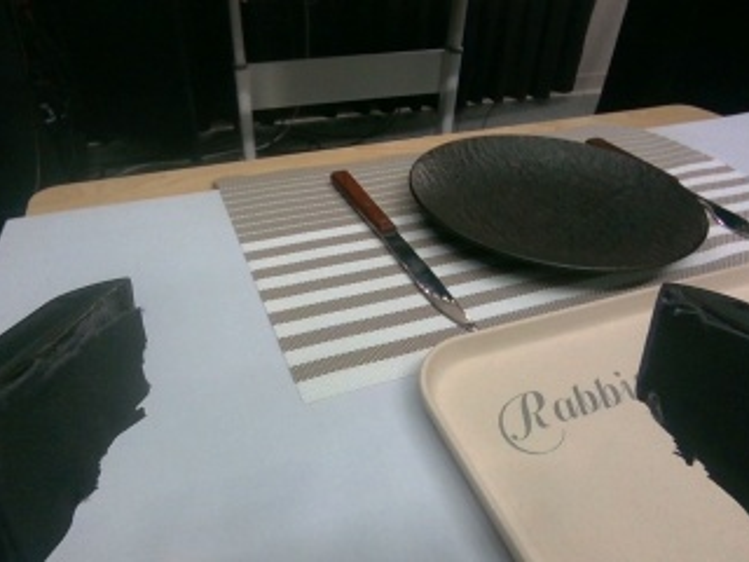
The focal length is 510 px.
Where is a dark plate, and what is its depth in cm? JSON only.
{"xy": [553, 202], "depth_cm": 39.0}
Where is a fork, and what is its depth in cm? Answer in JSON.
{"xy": [729, 218], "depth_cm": 38.7}
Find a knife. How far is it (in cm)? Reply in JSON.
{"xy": [429, 286], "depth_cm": 31.5}
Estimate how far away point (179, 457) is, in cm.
22.1
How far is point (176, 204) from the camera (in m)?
0.404
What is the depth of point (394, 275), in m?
0.327
